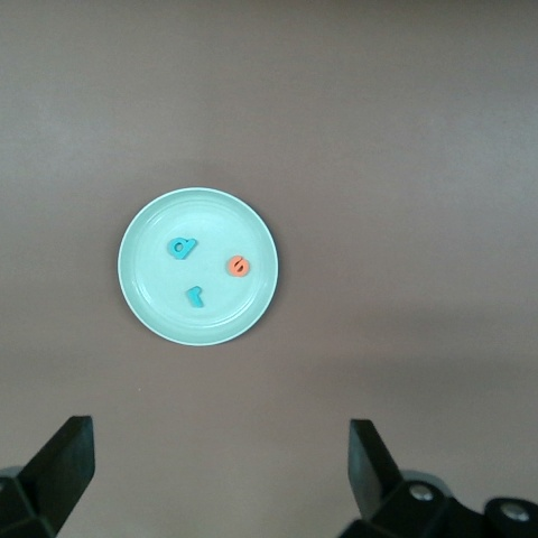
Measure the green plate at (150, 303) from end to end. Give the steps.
True size ≈ 19.9 cm
Edges: (118, 266), (278, 266)
Size in pixels = 278 − 118 = 160 px
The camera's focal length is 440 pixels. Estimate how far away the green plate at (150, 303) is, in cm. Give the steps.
Distance from the camera = focal length × true size ÷ size in pixels = 440 × 19.9 ÷ 160 = 54.7 cm
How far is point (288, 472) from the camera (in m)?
0.603
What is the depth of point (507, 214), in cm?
55.4
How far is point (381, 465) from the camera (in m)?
0.117
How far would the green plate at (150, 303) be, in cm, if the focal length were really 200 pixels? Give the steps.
Distance from the camera = focal length × true size ÷ size in pixels = 200 × 19.9 ÷ 160 = 24.9 cm
